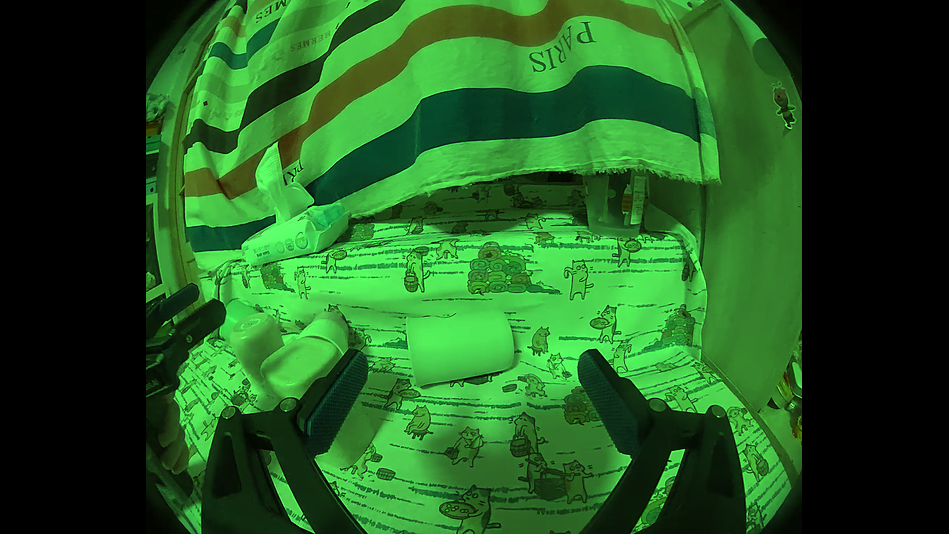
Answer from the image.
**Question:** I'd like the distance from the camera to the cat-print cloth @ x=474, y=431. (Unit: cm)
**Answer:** 20.4 centimetres.

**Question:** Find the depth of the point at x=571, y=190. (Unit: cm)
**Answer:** 40.7 centimetres.

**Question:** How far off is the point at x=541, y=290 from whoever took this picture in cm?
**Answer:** 29.4 centimetres.

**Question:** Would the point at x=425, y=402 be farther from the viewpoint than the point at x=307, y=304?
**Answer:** No.

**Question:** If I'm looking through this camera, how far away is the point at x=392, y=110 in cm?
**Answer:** 27.8 centimetres.

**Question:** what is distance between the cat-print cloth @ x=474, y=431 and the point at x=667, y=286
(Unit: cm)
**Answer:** 31.1 centimetres.

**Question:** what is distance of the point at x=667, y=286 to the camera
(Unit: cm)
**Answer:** 27.8 centimetres.

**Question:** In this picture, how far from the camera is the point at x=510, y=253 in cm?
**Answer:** 28.9 centimetres.

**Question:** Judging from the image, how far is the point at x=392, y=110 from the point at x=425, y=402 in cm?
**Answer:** 37.1 centimetres.

